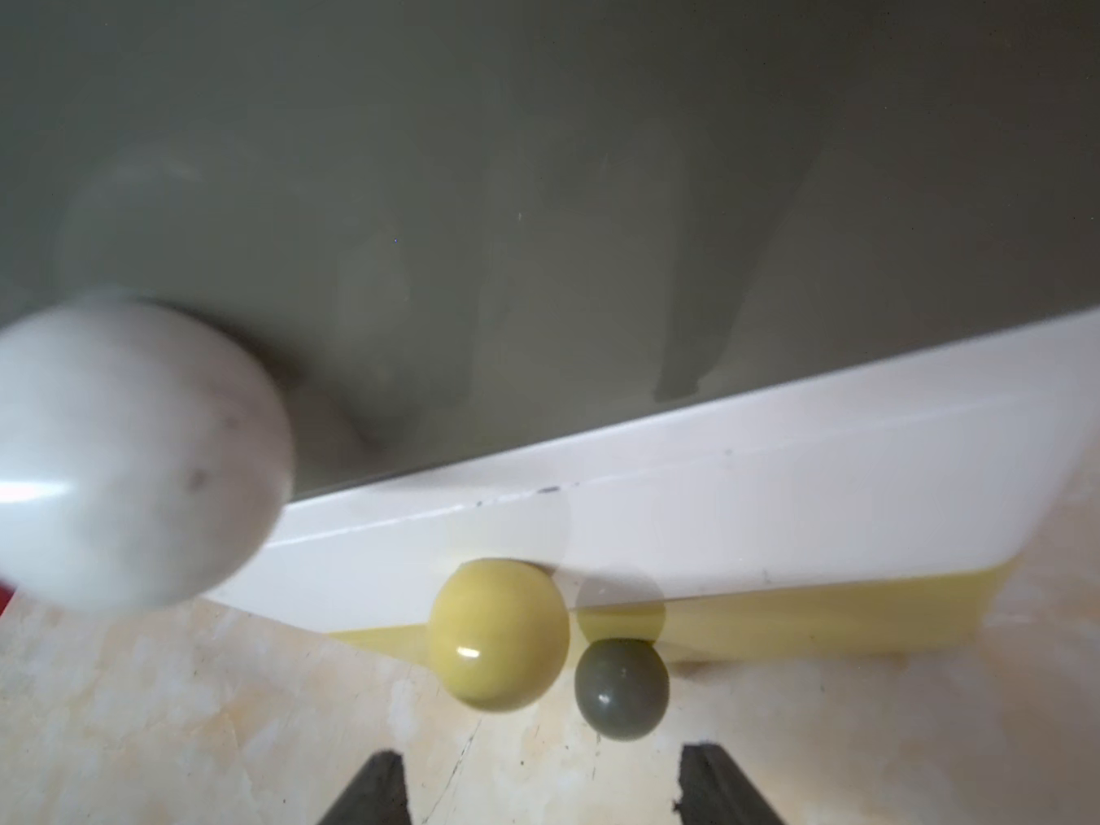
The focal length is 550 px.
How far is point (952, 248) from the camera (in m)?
0.042
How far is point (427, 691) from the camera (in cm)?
24.1
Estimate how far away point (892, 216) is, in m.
0.041
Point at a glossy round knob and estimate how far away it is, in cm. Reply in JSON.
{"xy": [113, 449], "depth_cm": 4.5}
